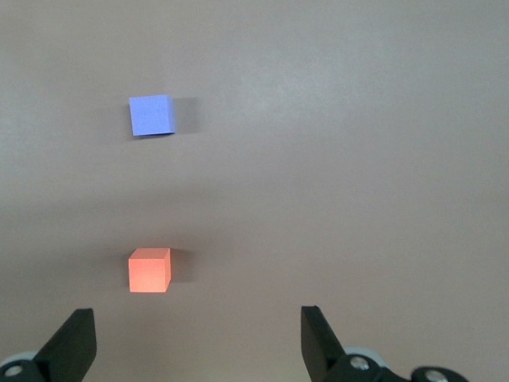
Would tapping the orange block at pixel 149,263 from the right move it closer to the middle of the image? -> no
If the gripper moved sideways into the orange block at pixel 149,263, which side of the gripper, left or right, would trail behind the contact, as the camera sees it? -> right
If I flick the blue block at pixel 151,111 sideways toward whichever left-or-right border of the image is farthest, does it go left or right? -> right
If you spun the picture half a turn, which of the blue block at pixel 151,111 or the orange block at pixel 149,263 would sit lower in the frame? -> the blue block
